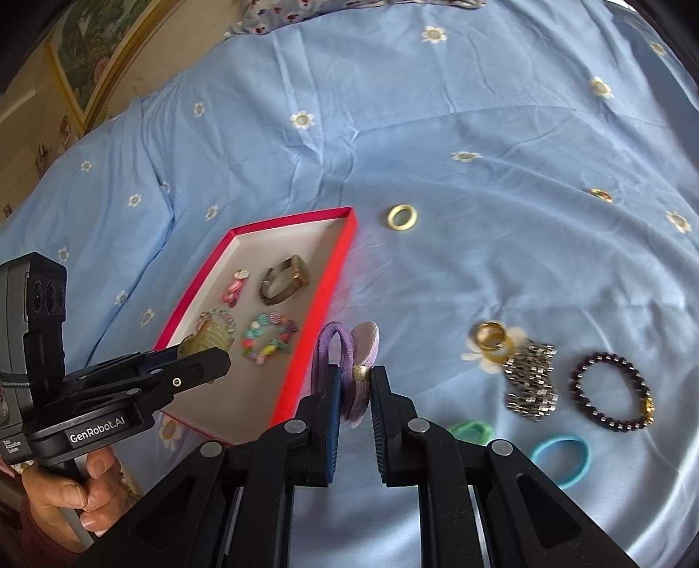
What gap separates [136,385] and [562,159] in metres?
0.50

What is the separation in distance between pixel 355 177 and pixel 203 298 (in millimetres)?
294

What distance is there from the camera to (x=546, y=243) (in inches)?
8.12

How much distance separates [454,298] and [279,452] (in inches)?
7.39

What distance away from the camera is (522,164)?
0.987 ft

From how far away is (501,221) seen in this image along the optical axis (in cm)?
24.5

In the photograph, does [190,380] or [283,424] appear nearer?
[283,424]

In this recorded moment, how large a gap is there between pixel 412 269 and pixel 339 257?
3.05 inches

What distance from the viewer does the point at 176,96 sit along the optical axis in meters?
0.53

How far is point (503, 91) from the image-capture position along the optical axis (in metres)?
0.34

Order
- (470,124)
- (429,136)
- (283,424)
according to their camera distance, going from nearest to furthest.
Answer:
(283,424)
(470,124)
(429,136)

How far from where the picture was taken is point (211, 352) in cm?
15.0

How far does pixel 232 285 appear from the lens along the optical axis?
32.3 centimetres

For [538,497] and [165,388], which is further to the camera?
[165,388]

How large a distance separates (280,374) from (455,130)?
0.45 meters

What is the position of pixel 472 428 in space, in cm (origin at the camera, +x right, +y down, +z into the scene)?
(7.0, 8.1, 13.0)

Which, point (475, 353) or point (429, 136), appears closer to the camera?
point (475, 353)

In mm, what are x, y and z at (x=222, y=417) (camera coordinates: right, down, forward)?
(-117, 120, 211)

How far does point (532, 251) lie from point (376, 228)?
18.3 cm

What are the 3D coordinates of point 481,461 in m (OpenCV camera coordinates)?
(0.038, 0.050, 0.061)

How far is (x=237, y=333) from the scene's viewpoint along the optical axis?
0.28 m

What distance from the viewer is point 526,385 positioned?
142 millimetres

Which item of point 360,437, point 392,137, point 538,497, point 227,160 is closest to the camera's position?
point 538,497
